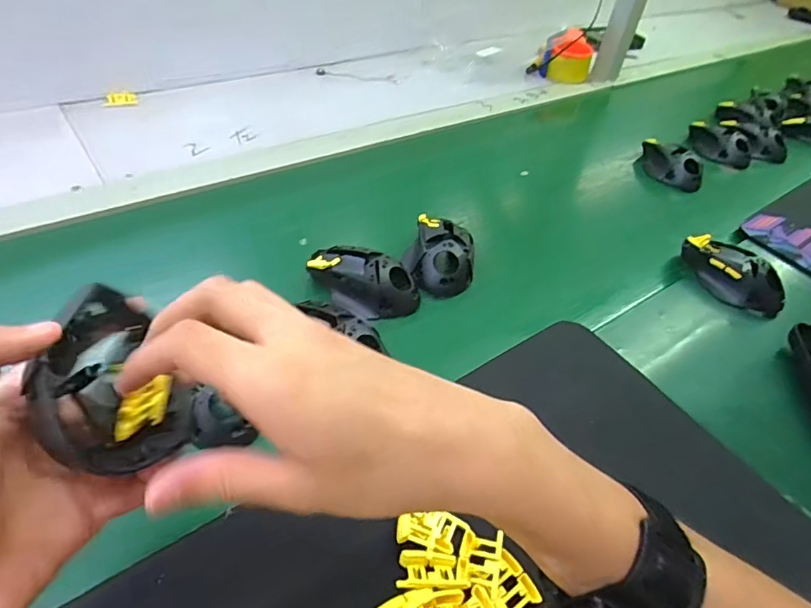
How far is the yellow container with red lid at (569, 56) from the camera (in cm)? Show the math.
Endpoints: (569, 28), (569, 84)
True size ≈ 10.2 cm
Apparent size = 84 − 28 = 56 px
Focal length ≈ 520 px
Distance from the camera = focal length × true size ÷ apparent size = 520 × 10.2 ÷ 56 = 94.7 cm
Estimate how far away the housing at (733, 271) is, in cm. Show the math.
Endpoints: (680, 254), (785, 297)
True size ≈ 11.9 cm
Apparent size = √((785 − 680)² + (297 − 254)²) = 113 px
Distance from the camera = focal length × true size ÷ apparent size = 520 × 11.9 ÷ 113 = 54.8 cm
